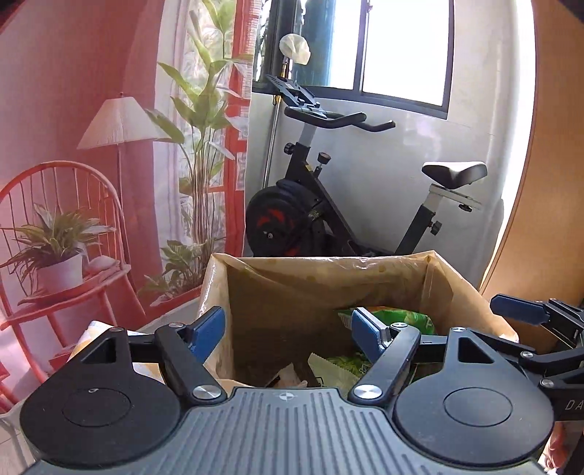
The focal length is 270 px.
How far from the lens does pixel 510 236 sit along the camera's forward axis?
49.4 cm

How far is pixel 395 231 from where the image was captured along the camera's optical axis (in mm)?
1255

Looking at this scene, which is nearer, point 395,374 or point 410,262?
point 395,374

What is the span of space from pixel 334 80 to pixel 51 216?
1451 mm

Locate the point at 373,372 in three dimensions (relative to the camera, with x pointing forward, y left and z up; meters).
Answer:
(0.068, -0.024, -0.035)

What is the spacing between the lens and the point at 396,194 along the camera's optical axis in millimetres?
1208

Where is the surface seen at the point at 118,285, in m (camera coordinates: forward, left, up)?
(0.698, 0.498, -0.114)

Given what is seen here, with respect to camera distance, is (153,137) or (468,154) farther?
(468,154)

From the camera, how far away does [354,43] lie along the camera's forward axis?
3.762ft

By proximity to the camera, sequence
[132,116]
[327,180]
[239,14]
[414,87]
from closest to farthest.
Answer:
[132,116] → [239,14] → [414,87] → [327,180]

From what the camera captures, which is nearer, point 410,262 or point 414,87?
point 410,262

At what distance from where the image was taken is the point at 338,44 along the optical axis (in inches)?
47.57

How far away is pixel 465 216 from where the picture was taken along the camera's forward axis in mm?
980

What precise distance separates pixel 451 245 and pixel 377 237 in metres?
0.38

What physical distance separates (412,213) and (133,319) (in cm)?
122.3

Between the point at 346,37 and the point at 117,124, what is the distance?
4.255ft

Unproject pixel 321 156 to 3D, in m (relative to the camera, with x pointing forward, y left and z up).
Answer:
(1.084, -0.144, 0.373)

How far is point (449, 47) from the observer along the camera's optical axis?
2.673ft

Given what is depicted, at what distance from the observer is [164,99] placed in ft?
2.03

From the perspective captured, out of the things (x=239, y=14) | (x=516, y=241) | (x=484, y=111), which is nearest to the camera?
(x=516, y=241)

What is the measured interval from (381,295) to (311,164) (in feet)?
3.63

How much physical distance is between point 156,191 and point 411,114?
1083 millimetres

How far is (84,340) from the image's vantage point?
0.40 meters
